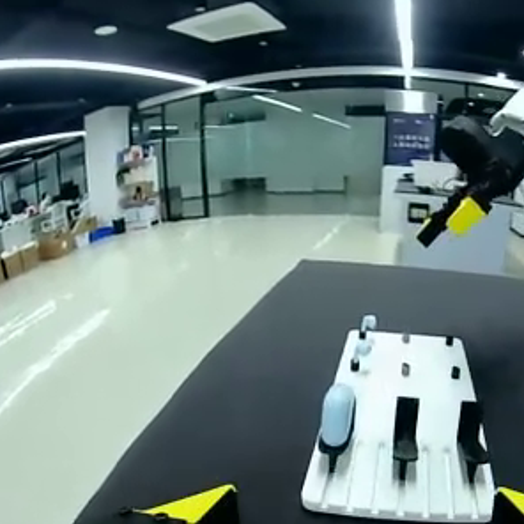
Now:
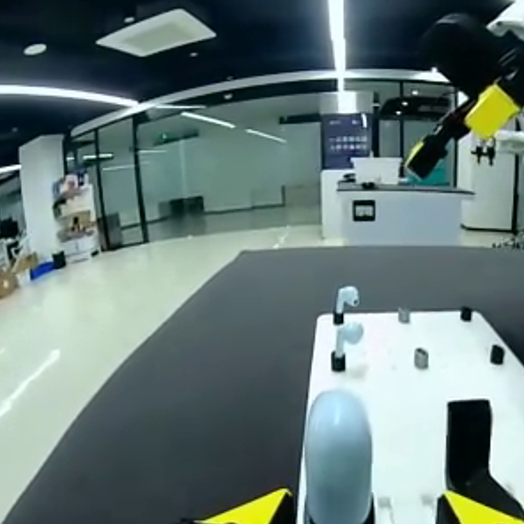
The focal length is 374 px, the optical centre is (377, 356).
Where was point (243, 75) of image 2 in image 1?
[312, 65]
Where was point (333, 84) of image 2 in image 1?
[400, 80]
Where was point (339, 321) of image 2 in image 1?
[362, 336]
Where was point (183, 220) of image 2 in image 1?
[245, 198]
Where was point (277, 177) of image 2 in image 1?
[340, 164]
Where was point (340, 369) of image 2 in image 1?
[355, 369]
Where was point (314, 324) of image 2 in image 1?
[345, 337]
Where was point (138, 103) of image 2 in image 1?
[207, 83]
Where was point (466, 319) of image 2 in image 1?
[448, 344]
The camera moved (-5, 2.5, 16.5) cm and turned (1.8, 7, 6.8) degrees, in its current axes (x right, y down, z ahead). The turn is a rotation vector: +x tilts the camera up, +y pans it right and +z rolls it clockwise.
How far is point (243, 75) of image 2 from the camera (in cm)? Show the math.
In image 1: (312, 65)
Lens distortion: too large to triangulate
Depth by eye ≈ 323.7 cm
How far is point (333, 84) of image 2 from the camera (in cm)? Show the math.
In image 1: (400, 80)
Lens distortion: too large to triangulate
Depth by eye ≈ 364.4 cm
